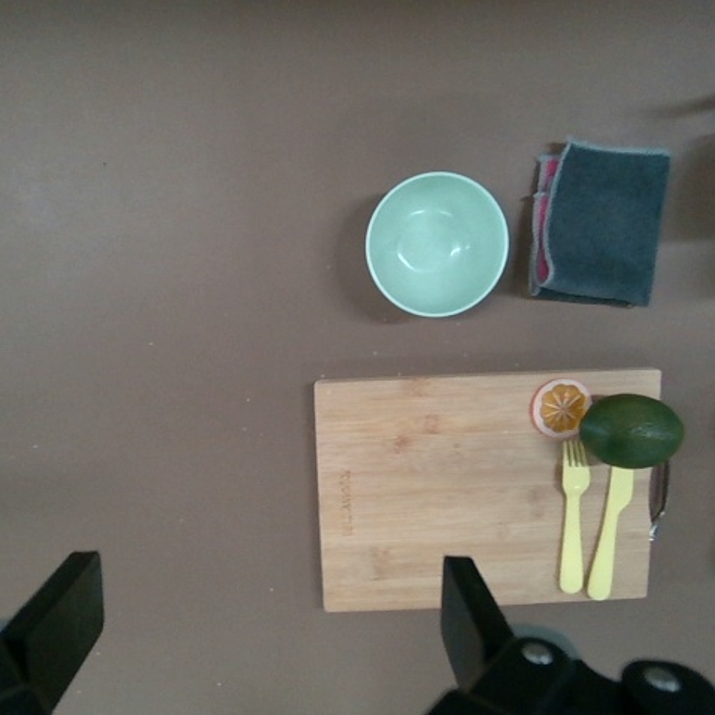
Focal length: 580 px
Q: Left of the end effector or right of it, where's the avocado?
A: My answer: right.
